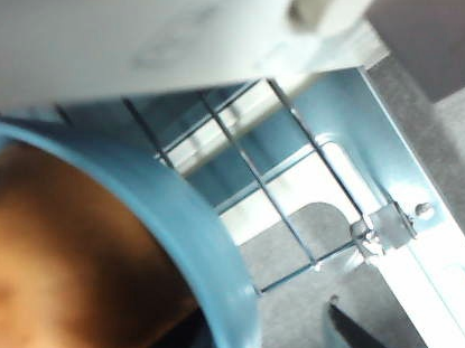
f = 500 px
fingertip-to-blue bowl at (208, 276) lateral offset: left 13 millimetres
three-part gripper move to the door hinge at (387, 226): right 41 millimetres / up 5 millimetres / forward 51 millimetres
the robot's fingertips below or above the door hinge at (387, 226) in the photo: below
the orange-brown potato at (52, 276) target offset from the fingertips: left 49 millimetres / up 19 millimetres / back 14 millimetres
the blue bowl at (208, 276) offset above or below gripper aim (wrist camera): up 23 millimetres
